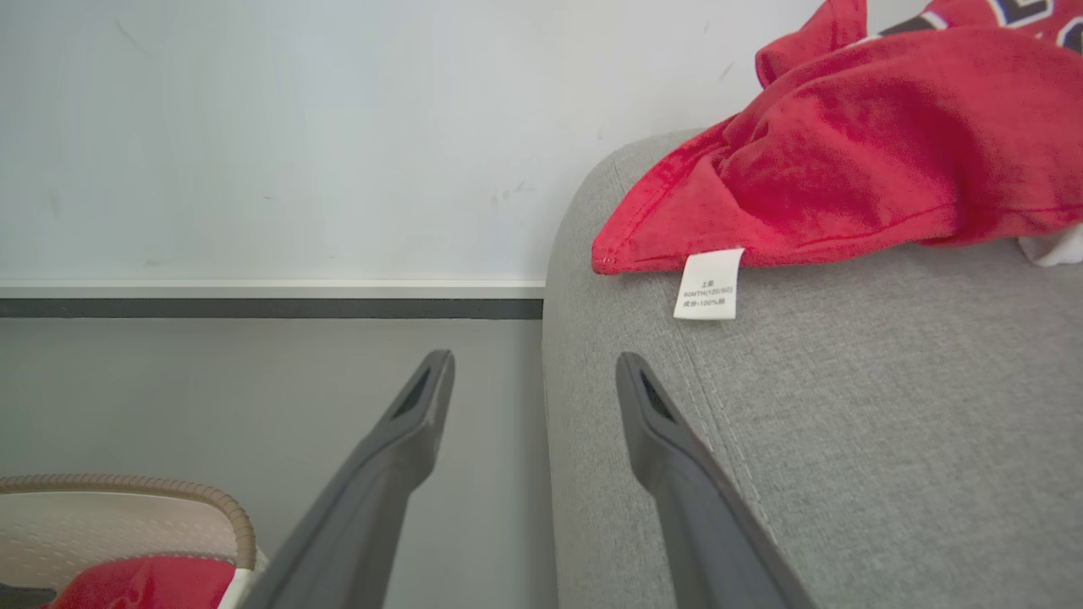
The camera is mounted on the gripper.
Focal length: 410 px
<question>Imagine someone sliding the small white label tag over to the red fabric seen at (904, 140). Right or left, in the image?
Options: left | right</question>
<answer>right</answer>
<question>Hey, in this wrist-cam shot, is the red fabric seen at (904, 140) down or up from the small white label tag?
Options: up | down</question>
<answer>up</answer>
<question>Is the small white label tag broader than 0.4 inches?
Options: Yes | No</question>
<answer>Yes</answer>
